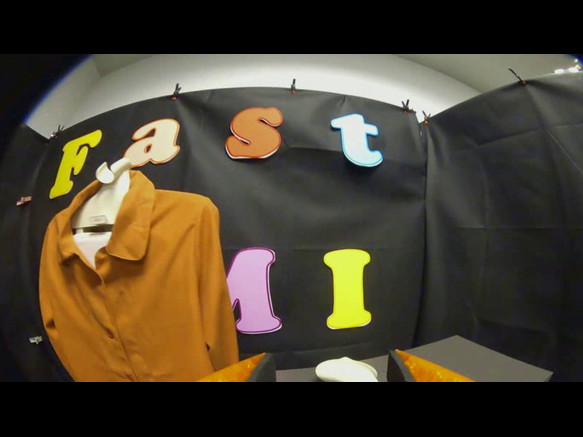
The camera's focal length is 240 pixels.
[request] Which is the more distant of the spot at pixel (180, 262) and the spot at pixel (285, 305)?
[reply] the spot at pixel (285, 305)
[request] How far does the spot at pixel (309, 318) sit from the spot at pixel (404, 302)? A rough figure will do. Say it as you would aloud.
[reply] three hundred ninety-six millimetres
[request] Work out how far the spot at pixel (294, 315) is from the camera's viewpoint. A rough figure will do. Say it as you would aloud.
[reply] seven hundred seventeen millimetres
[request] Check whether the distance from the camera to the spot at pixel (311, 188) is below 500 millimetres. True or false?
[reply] false
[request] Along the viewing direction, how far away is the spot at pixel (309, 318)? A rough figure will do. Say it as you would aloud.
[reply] seven hundred twenty-four millimetres
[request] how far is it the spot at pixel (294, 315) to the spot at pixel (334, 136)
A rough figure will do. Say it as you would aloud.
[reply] seven hundred sixty-eight millimetres
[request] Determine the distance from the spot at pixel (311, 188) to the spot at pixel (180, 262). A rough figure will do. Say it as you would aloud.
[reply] five hundred eighty-eight millimetres
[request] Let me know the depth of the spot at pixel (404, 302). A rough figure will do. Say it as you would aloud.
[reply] seven hundred ninety-eight millimetres
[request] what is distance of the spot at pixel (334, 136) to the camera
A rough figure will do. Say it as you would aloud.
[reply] eight hundred sixty-seven millimetres
